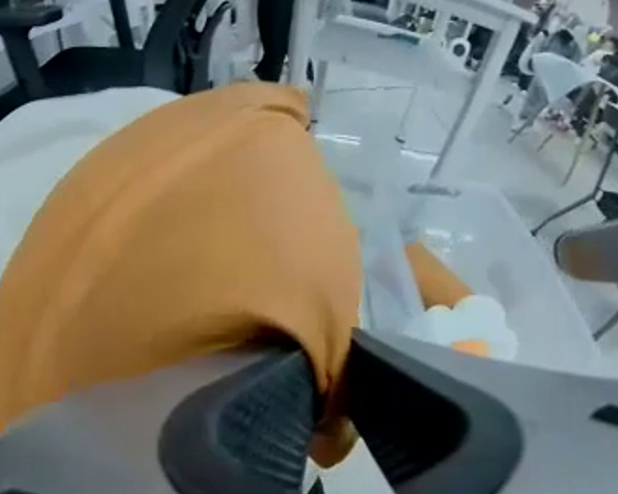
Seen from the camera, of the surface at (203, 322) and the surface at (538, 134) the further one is the surface at (538, 134).
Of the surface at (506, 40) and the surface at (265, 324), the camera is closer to the surface at (265, 324).
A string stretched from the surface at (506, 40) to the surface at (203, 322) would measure eighty-two centimetres.
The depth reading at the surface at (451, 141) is seventy-five centimetres.
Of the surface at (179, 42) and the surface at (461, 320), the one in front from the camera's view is the surface at (179, 42).
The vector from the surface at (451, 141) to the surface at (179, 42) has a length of seventy-eight centimetres.
